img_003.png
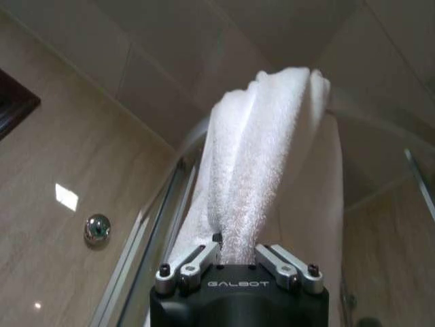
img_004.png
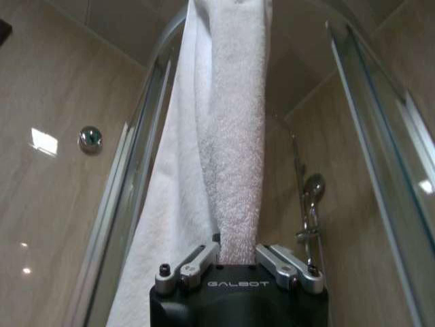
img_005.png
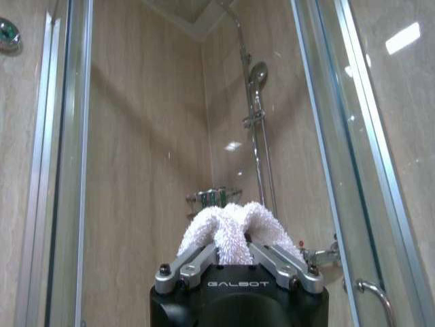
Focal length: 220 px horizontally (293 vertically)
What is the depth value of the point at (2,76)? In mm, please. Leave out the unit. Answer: 778
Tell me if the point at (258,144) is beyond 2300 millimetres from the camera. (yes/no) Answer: No
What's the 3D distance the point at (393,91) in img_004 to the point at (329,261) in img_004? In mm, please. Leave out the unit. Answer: 549
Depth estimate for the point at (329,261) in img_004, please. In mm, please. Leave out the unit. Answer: 932
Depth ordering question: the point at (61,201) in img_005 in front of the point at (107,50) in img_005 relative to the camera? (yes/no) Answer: Yes
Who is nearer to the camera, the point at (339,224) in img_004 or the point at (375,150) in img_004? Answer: point at (375,150) in img_004
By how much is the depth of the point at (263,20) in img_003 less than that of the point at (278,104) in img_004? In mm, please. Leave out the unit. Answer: 570
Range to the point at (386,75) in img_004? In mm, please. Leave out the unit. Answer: 785
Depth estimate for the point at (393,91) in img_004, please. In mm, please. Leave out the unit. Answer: 810
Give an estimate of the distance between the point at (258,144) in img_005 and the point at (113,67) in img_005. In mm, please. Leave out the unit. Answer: 785
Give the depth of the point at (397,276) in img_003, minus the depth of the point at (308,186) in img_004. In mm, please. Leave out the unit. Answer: -299
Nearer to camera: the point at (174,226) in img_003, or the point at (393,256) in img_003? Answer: point at (174,226) in img_003
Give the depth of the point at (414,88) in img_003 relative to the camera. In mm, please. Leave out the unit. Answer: 751
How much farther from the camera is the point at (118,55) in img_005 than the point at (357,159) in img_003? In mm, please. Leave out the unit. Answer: 198
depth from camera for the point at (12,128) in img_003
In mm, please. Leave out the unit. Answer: 815
